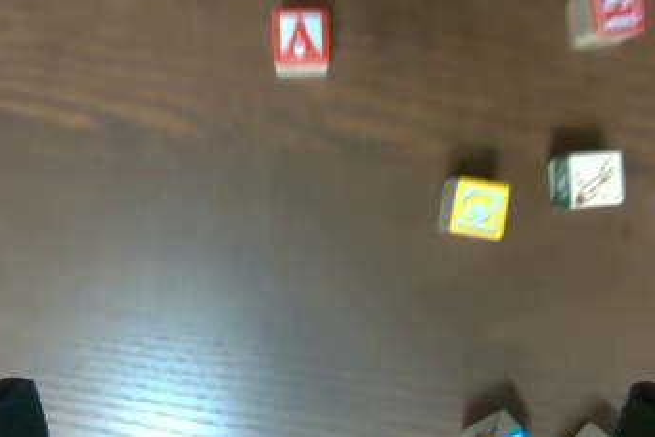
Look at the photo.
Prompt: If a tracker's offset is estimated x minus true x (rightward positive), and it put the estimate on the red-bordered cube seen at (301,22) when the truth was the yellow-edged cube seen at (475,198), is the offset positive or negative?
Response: negative

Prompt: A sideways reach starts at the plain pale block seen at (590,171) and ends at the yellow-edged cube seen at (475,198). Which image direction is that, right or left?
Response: left

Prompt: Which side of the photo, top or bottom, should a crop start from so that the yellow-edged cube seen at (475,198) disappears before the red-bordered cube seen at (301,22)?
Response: bottom

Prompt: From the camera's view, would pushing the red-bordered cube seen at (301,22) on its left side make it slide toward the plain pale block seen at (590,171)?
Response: yes

